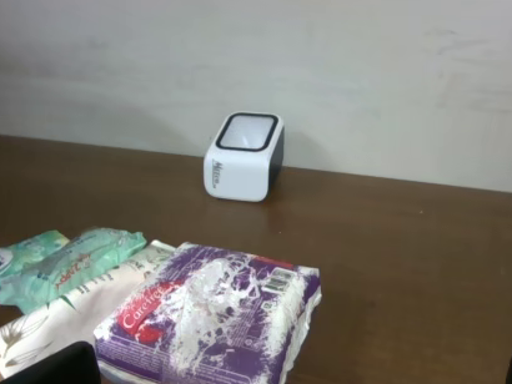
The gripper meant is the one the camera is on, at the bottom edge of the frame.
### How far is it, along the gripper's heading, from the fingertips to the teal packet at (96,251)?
24.3cm.

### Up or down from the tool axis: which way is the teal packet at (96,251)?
Down.

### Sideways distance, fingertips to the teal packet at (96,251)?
Left 18.1cm.

